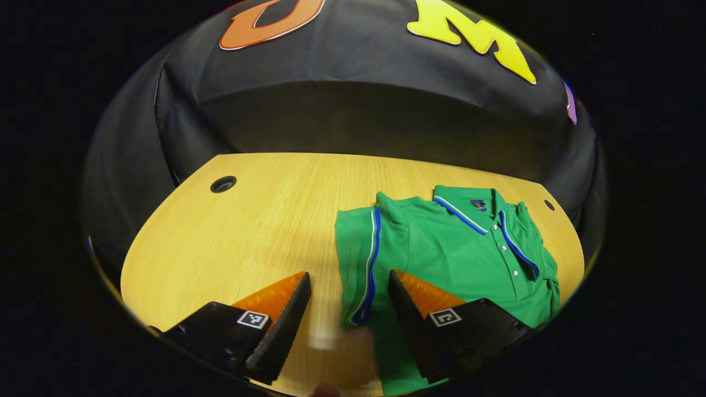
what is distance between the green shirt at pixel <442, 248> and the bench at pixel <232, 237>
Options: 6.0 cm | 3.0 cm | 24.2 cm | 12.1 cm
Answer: 24.2 cm
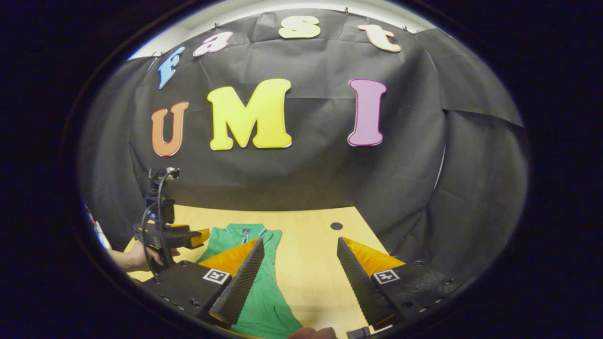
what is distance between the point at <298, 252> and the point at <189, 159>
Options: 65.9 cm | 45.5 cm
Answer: 65.9 cm
